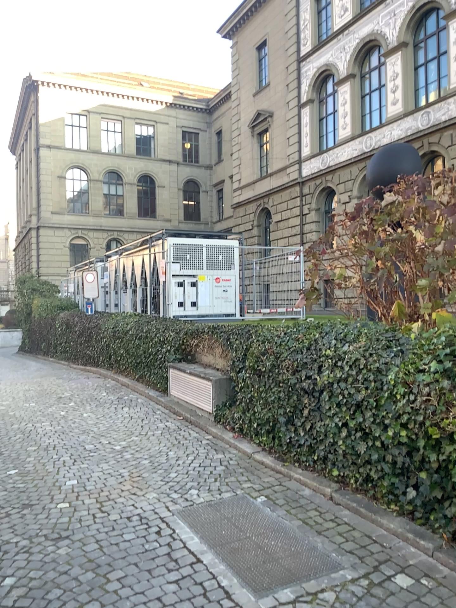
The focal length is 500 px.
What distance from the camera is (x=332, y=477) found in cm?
427

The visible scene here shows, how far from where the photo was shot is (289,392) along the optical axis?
16.2 ft

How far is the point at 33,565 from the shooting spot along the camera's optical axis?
10.3 ft

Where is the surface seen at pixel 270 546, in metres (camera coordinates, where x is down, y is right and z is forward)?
(1.63, 0.29, 3.30)

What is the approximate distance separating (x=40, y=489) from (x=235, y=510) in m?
1.76

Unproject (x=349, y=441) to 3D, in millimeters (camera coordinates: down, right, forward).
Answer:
(1171, 990, 4086)

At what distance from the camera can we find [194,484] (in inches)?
173

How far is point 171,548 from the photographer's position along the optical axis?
131 inches

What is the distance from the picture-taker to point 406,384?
356 centimetres

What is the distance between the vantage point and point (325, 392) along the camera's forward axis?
4.45 meters

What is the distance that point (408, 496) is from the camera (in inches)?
139

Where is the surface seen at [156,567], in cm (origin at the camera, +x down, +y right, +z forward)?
(167, -43, 311)

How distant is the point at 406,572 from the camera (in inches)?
117

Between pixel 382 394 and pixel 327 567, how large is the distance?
128 cm
